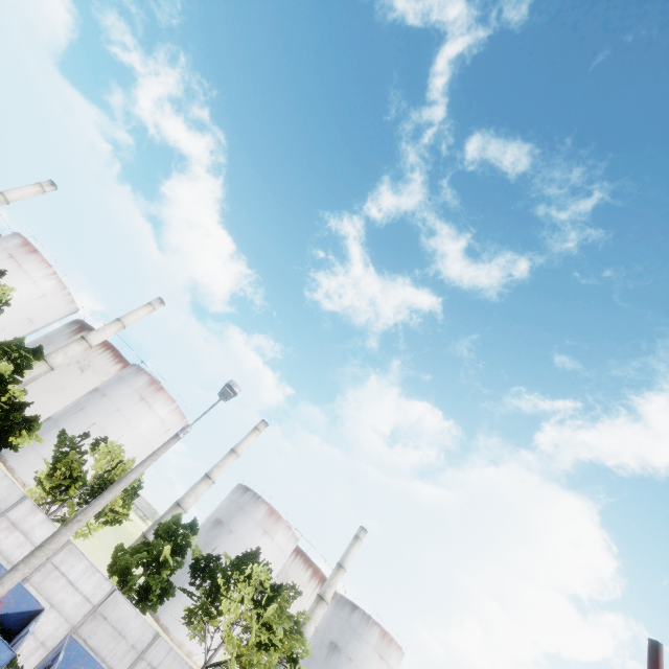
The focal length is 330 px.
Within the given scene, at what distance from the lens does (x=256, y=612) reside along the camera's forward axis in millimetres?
20828

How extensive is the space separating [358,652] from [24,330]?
214 ft

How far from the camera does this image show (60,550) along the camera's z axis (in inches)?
609

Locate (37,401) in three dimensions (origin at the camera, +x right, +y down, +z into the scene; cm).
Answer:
(-6112, 1386, 6875)

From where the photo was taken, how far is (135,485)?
20.1 m

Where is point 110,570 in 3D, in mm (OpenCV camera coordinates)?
(-13406, 14094, 20000)

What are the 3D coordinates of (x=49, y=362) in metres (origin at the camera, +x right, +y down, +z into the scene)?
(-35.26, 3.43, 41.41)

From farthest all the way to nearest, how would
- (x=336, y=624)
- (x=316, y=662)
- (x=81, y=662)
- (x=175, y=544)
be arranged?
(x=336, y=624) > (x=316, y=662) > (x=175, y=544) > (x=81, y=662)

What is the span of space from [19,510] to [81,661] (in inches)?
274

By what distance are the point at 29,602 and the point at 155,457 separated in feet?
29.9

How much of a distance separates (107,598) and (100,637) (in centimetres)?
142

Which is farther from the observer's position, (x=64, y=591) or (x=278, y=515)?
(x=278, y=515)

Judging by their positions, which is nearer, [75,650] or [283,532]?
[75,650]

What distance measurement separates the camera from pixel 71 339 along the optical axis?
7856 cm

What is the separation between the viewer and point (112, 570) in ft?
65.7

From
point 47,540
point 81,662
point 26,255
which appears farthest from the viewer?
point 26,255

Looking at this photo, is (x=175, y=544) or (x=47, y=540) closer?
(x=47, y=540)

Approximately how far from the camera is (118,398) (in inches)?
1742

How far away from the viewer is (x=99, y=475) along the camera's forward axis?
19.0 metres

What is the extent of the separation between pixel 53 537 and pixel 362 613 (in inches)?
2271

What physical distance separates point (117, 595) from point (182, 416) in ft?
115

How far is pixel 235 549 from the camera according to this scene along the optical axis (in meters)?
44.5

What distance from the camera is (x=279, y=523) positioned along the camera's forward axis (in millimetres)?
47969
